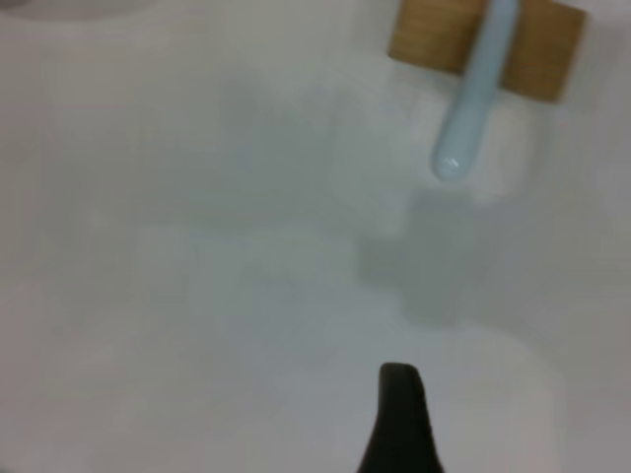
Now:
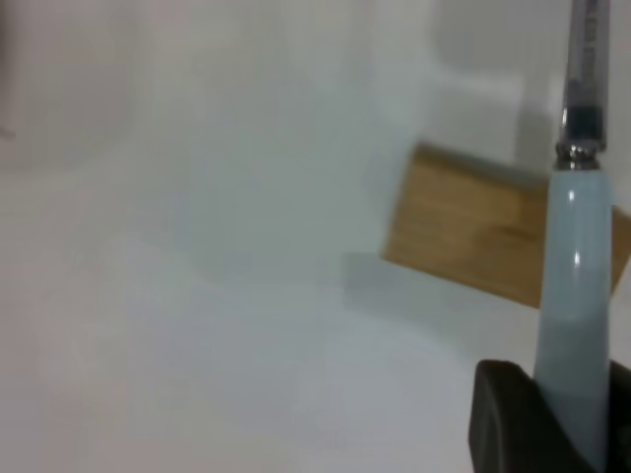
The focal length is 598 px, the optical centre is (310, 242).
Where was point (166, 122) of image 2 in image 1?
out of view
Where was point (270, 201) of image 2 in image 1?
[286, 52]
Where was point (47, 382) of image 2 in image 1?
[85, 231]
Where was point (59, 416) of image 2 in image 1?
[95, 263]
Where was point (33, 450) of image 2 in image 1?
[69, 298]
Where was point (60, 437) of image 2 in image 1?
[95, 282]
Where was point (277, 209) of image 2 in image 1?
[292, 59]
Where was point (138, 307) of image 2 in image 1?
[169, 156]
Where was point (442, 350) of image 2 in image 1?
[430, 182]
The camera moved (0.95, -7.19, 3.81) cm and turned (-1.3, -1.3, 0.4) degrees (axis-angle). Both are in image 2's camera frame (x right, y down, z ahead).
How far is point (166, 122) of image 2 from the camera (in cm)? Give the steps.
Match in image 1: out of view, so can't triangulate
Depth by eye ≈ 21.4 cm
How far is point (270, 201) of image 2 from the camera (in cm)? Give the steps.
Match in image 1: (286, 52)
Lens distortion: small
Corrected for the turn = (286, 52) rotated by (1.3, 1.3, -0.4) degrees = (298, 37)
Parallax in y = 37 − 201 = -164 px
Pixels from centre = 37 − 242 = -205 px
Depth = (focal length × move down − pixels from centre × move ahead) / parallax = (598 × (-7.19) − (-205) × 3.81) / (-164) = (-4299.62 − (-781.05)) / (-164) = -3518.57 / (-164) = 21.5 cm
